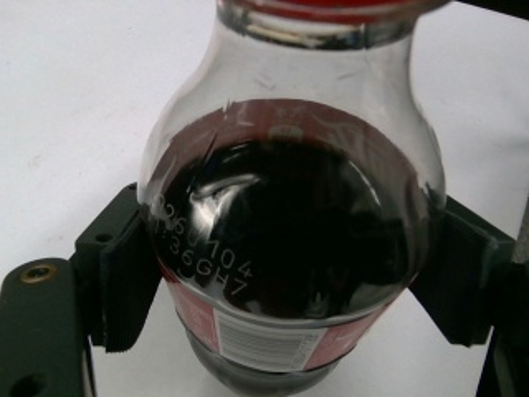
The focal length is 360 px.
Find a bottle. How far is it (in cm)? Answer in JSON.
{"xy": [291, 196], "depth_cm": 6.7}
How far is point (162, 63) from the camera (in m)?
0.29
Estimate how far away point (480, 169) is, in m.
0.24
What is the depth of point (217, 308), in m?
0.07
